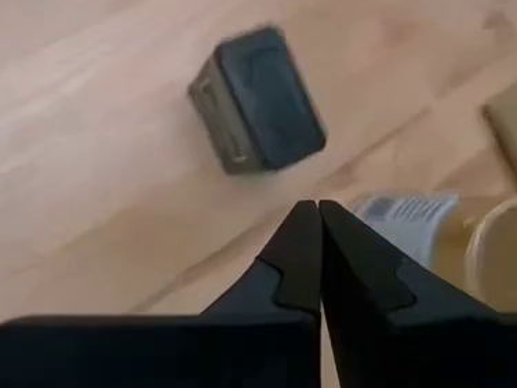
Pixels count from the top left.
Compute the distance from the fingertips to the dark rectangular block. Give it in metres. Round it. Reply in plain English.
The separation between the fingertips and the dark rectangular block measures 0.08 metres.
